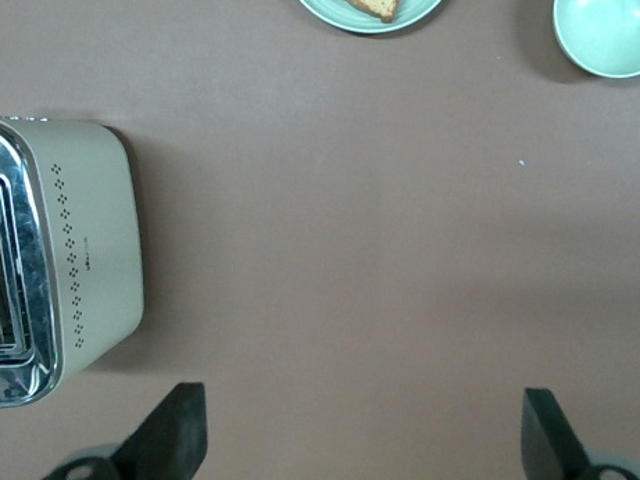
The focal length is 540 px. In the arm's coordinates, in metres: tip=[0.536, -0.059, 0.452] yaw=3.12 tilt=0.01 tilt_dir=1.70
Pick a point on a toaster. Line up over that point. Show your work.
Toaster: pixel (47, 287)
Going straight down, the gripper lands at: (389, 230)
Gap right in the image: about -0.284 m
Gap up in the image: about -0.021 m
Image right, in the arm's axes = (cos(yaw), sin(yaw)) = (cos(3.12), sin(3.12)) = (-1.000, 0.022)
Image up, in the arm's axes = (-sin(yaw), cos(yaw)) = (-0.022, -1.000)
Move = gap right * image right + gap up * image up = -0.284 * (-1.000, 0.022) + (-0.021) * (-0.022, -1.000) = (0.284, 0.015) m
Target = tip + move = (0.536, -0.059) + (0.284, 0.015) = (0.820, -0.044) m
Distance to move = sqrt(0.284^2 + 0.015^2) = 0.284 m
Lined up to begin with (within 0.02 m)? 0.284 >= 0.02, so no
